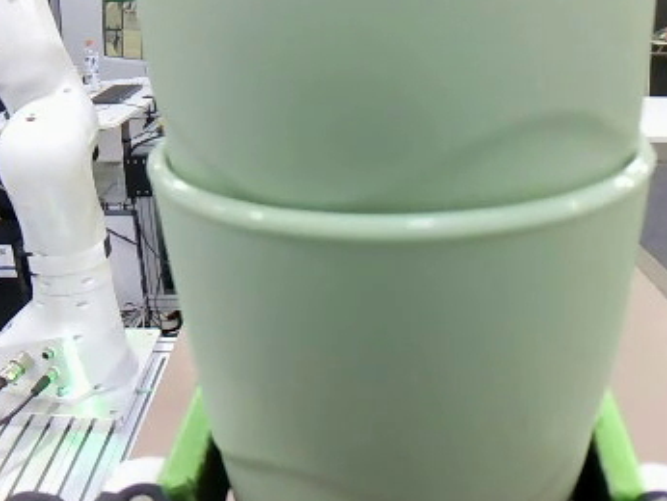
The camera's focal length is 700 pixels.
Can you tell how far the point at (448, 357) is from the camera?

roughly 73 mm

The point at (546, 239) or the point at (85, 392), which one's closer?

the point at (546, 239)

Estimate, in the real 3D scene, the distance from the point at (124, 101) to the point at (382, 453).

roughly 2785 mm

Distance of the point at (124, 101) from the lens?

roughly 2658 mm

